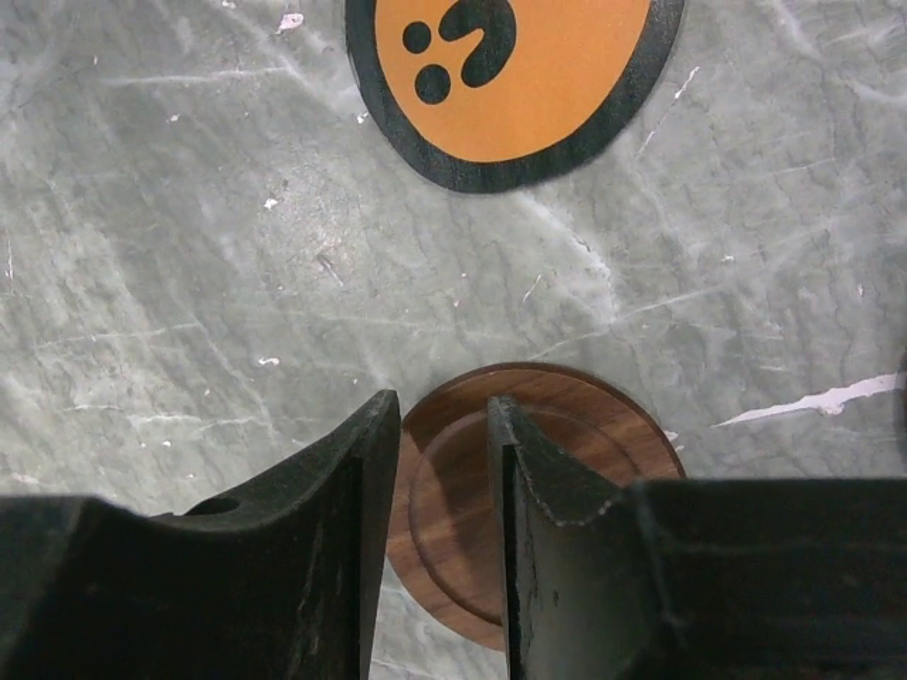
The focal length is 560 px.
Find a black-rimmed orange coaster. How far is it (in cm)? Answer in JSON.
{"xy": [496, 95], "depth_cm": 14.1}
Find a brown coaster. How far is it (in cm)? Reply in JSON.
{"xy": [442, 541], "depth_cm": 16.6}
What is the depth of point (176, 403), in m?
0.180
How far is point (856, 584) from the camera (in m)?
0.030
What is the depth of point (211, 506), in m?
0.075
